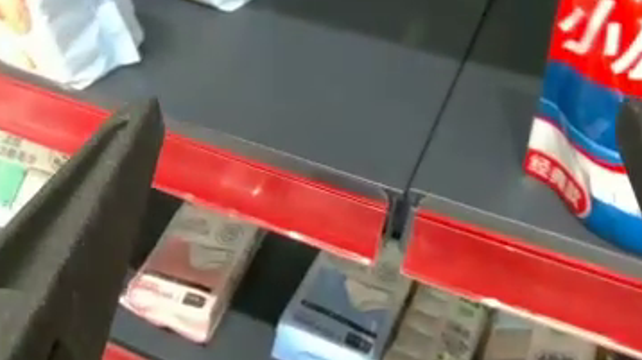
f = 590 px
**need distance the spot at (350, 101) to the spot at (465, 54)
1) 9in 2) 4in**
2)

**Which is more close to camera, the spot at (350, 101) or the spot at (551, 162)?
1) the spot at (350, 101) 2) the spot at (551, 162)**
2)

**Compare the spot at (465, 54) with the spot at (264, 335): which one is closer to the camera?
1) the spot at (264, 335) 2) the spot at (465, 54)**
2)

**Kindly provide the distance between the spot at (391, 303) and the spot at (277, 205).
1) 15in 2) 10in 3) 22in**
1)

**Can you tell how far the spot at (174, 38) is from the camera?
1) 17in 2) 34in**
1)

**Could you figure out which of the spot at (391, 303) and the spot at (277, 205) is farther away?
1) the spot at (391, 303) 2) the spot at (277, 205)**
1)

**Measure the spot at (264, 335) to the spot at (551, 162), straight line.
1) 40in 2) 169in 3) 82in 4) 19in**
4)

